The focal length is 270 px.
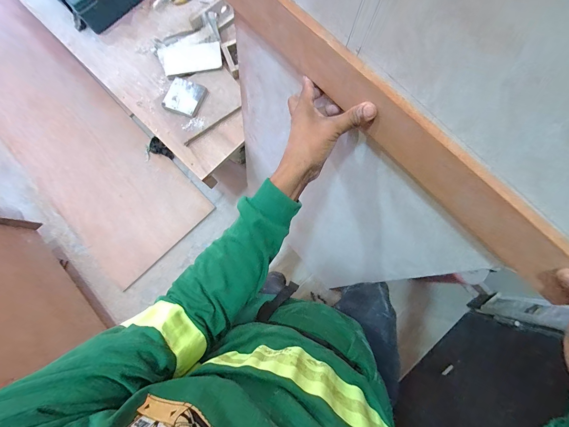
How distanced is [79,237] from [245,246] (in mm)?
1487

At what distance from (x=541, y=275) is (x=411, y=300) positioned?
1.069m

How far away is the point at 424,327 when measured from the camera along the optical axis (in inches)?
50.21

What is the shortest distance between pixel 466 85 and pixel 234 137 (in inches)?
28.71

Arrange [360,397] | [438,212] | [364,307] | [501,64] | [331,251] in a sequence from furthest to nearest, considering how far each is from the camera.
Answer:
[331,251]
[364,307]
[438,212]
[360,397]
[501,64]

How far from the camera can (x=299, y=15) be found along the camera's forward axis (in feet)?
1.203

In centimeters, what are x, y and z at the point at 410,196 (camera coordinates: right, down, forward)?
(20.7, -2.8, 44.0)

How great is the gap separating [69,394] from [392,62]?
17.78 inches

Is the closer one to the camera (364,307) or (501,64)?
(501,64)

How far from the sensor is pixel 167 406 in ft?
0.739

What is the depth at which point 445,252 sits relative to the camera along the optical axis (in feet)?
1.510

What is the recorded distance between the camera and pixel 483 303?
1.205 m

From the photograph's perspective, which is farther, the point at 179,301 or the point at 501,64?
the point at 179,301

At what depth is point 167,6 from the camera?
1.046 meters

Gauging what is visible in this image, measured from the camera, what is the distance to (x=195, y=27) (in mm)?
933

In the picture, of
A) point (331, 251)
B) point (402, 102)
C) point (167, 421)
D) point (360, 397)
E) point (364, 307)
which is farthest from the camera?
point (331, 251)

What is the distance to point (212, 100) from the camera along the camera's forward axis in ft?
2.962

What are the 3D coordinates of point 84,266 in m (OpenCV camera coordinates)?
(-1.038, 0.273, 1.395)

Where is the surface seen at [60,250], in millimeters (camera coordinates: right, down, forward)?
(-1132, 189, 1357)

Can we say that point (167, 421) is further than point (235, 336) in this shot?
No

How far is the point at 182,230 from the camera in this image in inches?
53.56

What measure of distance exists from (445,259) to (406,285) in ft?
3.073

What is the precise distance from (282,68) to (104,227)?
1376 mm
